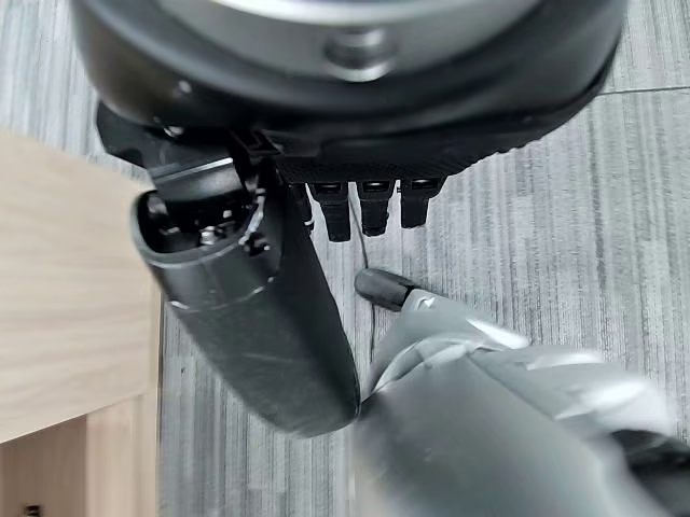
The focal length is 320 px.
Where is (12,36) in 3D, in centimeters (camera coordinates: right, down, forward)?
(-79.9, -55.9, 76.2)

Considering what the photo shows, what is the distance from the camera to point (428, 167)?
2.50 inches

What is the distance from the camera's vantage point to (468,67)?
38 mm

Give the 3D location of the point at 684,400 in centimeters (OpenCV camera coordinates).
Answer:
(53.5, 20.8, 50.6)

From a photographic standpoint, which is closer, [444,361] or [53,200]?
[444,361]

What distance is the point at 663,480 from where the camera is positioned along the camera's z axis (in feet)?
0.354

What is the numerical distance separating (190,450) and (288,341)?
71.1 centimetres

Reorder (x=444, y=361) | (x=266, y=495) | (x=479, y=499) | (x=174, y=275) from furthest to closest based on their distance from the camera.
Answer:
1. (x=266, y=495)
2. (x=444, y=361)
3. (x=479, y=499)
4. (x=174, y=275)

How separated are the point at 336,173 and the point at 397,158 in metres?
0.013

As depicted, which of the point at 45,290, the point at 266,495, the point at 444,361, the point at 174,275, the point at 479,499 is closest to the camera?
the point at 174,275

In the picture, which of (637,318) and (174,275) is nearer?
(174,275)

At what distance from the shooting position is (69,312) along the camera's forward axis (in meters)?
0.444

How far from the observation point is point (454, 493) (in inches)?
4.55

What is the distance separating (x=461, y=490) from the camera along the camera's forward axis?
0.115 m

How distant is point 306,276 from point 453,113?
40 millimetres

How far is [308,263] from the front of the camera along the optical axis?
69 mm

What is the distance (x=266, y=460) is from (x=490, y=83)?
70.5 centimetres

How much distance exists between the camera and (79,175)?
45.8 cm

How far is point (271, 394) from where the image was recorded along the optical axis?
0.078 m

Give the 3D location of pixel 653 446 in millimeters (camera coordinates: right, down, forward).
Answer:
(90, 52, 94)

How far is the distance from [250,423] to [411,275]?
1.349 ft

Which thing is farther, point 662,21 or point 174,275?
point 662,21

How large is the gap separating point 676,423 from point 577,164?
444 mm
